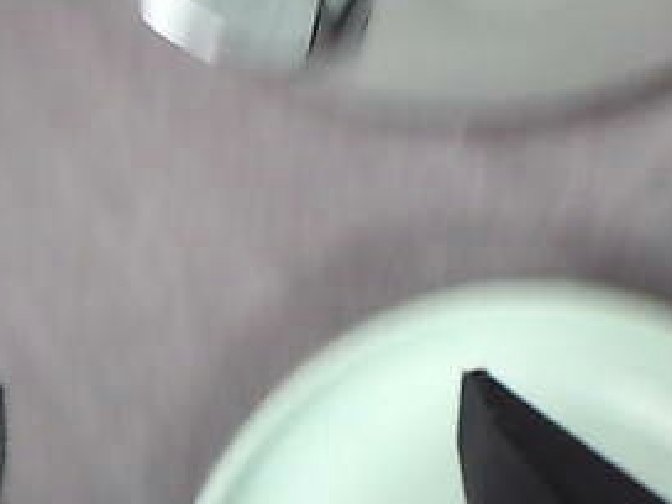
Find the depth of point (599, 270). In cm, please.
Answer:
The depth is 32.7 centimetres.
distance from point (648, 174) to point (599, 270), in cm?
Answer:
~3.3 centimetres
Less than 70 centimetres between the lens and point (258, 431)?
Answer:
yep
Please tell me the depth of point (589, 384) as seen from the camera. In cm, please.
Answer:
Close to 31.6 centimetres.
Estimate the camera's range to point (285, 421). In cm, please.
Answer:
Point (285, 421) sits about 29.0 centimetres away.
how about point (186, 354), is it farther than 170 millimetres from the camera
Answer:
yep
